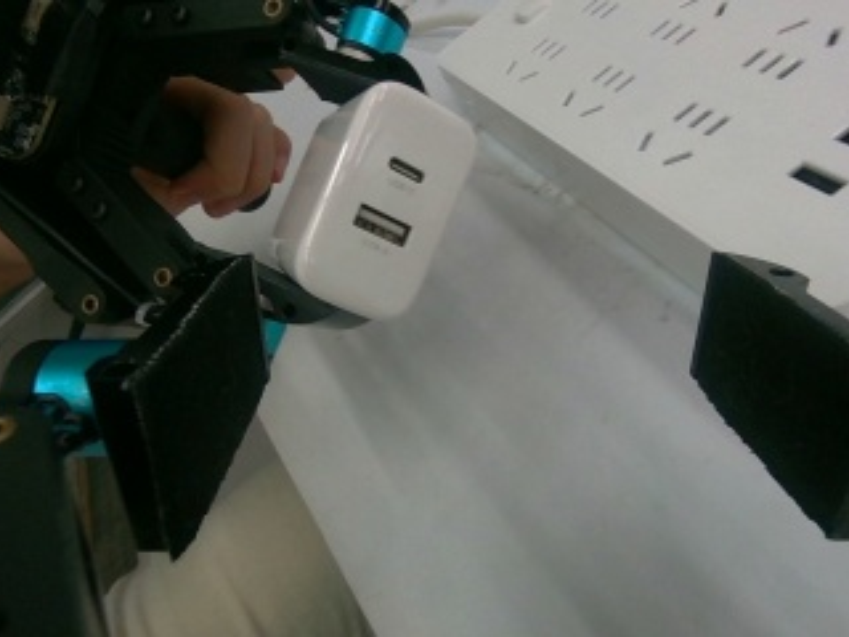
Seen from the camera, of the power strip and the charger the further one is the power strip.
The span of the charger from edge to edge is 3.6 centimetres.
